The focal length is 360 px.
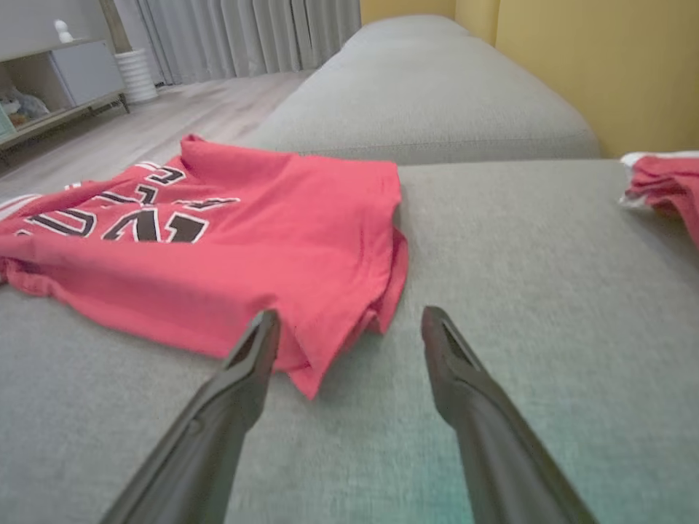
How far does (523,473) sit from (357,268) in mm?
133

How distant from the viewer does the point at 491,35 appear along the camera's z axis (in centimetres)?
133.0

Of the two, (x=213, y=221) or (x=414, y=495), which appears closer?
(x=414, y=495)

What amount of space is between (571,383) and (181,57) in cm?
406.2

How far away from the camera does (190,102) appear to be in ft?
8.790

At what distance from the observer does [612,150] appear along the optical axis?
0.537m

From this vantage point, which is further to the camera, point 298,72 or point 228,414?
point 298,72

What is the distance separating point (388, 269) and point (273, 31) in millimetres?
3633

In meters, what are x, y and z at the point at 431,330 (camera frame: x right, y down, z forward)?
(0.022, 0.018, 0.094)

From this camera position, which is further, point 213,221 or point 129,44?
point 129,44

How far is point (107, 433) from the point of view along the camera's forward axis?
136 millimetres

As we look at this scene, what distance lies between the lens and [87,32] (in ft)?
8.647

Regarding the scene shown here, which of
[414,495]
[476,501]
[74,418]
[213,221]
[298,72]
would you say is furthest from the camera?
[298,72]

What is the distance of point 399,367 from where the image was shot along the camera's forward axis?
14.6cm

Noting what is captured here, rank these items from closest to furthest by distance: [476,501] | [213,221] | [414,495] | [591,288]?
[476,501], [414,495], [591,288], [213,221]

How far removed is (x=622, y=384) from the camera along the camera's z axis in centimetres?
13.1

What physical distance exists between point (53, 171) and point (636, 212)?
2257 millimetres

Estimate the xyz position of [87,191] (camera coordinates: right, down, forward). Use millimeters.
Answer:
(-230, -62, 315)

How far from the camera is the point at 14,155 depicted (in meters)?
2.087

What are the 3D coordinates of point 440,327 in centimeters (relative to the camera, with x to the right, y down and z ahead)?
(2.4, 1.7, 9.4)

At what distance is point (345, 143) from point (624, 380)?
47.3 centimetres

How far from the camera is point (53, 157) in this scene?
1.927 m

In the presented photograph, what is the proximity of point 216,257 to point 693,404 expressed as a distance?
0.696 feet
